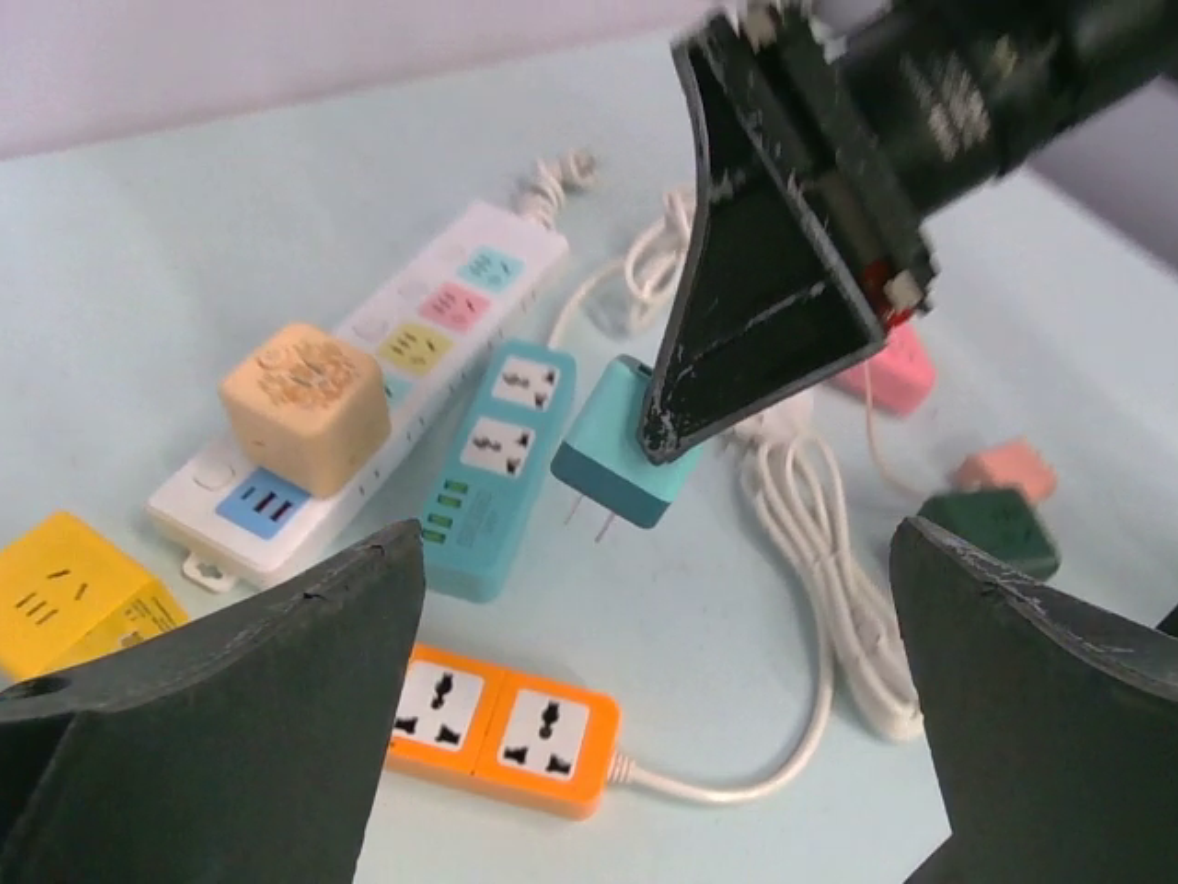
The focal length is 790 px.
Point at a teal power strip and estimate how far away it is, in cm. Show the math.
Location: (496, 470)
Edges: (449, 451), (540, 487)
Span in the image = √((540 - 449)² + (487 - 451)²) = 98 px
Real span ≈ 5.3 cm
Depth = focal length × real span / span in the image = 790 × 5.3 / 98 = 42.7 cm
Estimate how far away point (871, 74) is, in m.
0.218
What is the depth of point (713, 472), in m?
0.486
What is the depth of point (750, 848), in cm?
36.1
